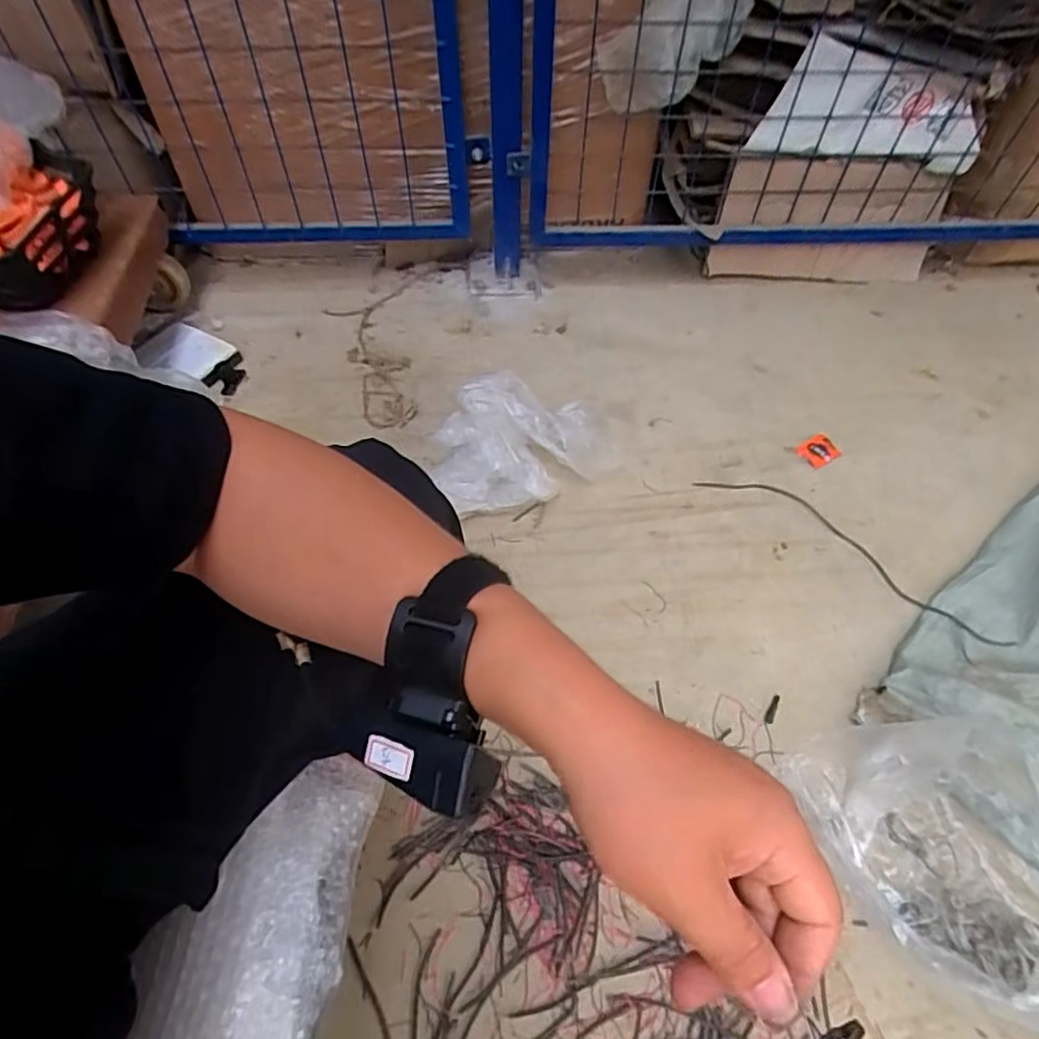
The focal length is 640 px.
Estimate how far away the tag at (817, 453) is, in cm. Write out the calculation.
Opposite edges: (801, 459), (830, 438)
Real span ≈ 5.6 cm
Apparent span = √((830 − 801)² + (459 − 438)²) = 36 px
Distance = focal length × real span ÷ apparent span = 640 × 5.6 ÷ 36 = 99.6 cm
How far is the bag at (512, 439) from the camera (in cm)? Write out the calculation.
Opposite edges: (435, 443), (611, 443)
Real span ≈ 26.1 cm
Apparent span = 611 − 435 = 176 px
Distance = focal length × real span ÷ apparent span = 640 × 26.1 ÷ 176 = 94.9 cm
